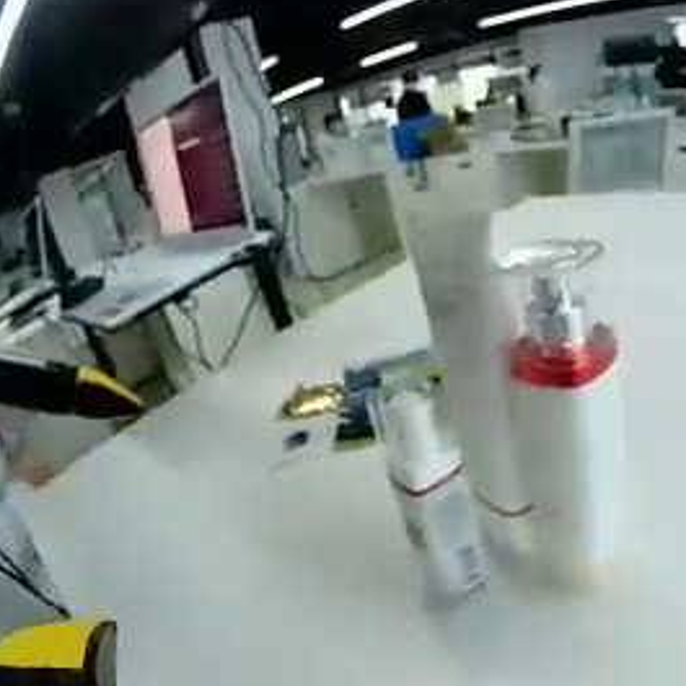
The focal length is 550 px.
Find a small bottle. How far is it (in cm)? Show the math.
Position in the image: (425, 462)
Edge pixels: (397, 500), (467, 481)
Apparent size = sqrt((467 - 397)^2 + (500 - 481)^2) = 73 px
Physical size: about 3.2 cm
Distance = focal length * physical size / apparent size = 550 * 3.2 / 73 = 24.1 cm
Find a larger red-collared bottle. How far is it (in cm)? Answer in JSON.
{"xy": [563, 355], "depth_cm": 20.1}
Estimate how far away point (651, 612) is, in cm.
22.6
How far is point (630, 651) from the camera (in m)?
0.21
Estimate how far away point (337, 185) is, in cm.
376.2
